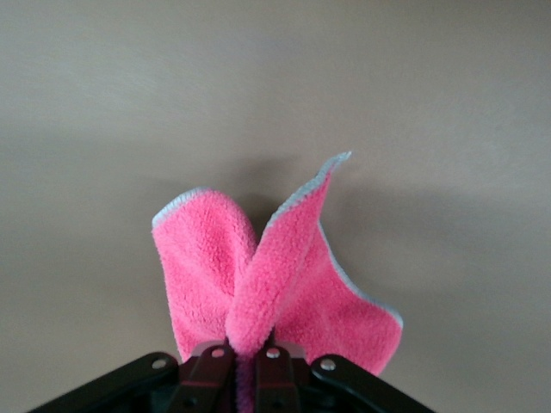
How far off is pixel (x=6, y=145) from whoever took this picture? Answer in a sentence.
=> The depth of pixel (x=6, y=145) is 232 mm.
How far off is the towel at (x=275, y=275) from whoever took this picture? Answer in a sentence.
=> The depth of the towel at (x=275, y=275) is 137 mm.
How far off is pixel (x=430, y=363) from whoever took this picture? Answer in a sentence.
=> The depth of pixel (x=430, y=363) is 259 mm.
How far off is pixel (x=33, y=210) from whoever took this picture? Answer in a sentence.
=> The depth of pixel (x=33, y=210) is 240 mm.
How far off is pixel (x=411, y=86) from whoever took this picture? Answer in a sentence.
=> The depth of pixel (x=411, y=86) is 221 mm.
How far off is pixel (x=527, y=230) from whoever took this picture? Answer in a sentence.
=> The depth of pixel (x=527, y=230) is 238 mm.
Depth reading at pixel (x=354, y=105)? Answer in a sentence.
=> Pixel (x=354, y=105) lies at roughly 224 mm from the camera.
How much distance lies between pixel (x=527, y=230) and the towel at (x=275, y=275), point to point? Answer in a sentence.
=> Pixel (x=527, y=230) and the towel at (x=275, y=275) are 208 mm apart.
